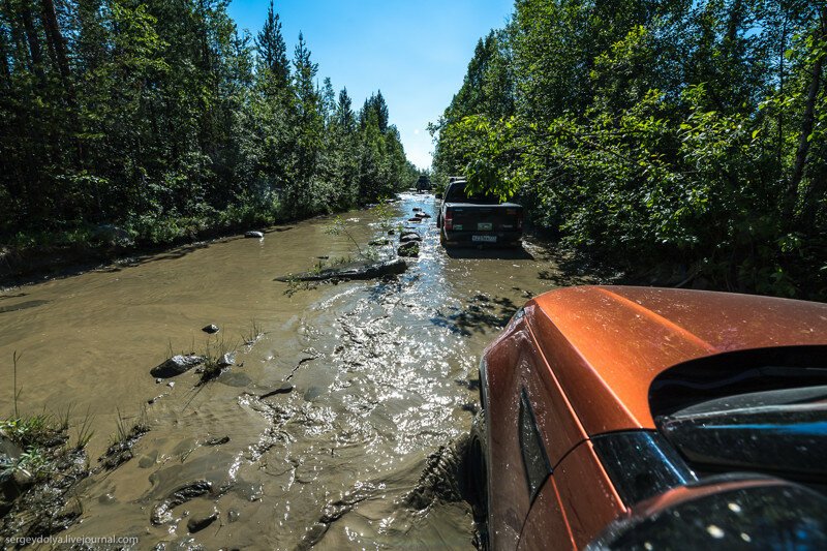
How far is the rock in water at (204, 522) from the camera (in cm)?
220.0
